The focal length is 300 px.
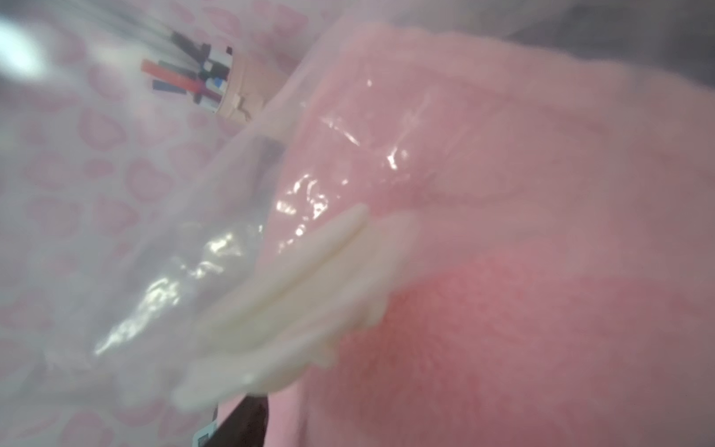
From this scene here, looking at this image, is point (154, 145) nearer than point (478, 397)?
No

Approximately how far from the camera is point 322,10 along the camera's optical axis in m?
0.44

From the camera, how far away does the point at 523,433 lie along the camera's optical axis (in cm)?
6.3

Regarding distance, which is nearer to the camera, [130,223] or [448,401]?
[448,401]

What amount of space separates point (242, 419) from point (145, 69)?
45.0cm

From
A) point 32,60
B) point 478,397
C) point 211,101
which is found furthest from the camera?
point 32,60

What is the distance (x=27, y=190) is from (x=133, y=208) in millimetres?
125

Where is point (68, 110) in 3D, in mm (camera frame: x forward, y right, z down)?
(480, -452, -164)

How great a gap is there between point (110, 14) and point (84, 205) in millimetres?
286

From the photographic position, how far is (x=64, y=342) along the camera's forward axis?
46.4cm

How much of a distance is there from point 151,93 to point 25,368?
0.44 m

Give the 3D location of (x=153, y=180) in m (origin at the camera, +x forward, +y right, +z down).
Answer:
(0.543, -0.364, -0.071)

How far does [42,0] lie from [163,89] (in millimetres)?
238

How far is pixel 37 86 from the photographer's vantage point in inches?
18.07

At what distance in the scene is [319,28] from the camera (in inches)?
18.64

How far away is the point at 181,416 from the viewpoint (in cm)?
54.6

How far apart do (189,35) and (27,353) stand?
53.1 centimetres

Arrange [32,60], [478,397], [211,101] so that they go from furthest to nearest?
[32,60] > [211,101] > [478,397]

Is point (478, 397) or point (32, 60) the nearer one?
point (478, 397)

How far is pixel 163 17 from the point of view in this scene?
51.2 centimetres

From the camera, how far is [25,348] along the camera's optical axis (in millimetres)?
440

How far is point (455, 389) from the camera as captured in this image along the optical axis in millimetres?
76

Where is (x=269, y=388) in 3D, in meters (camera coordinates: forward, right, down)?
(0.093, -0.027, 0.048)
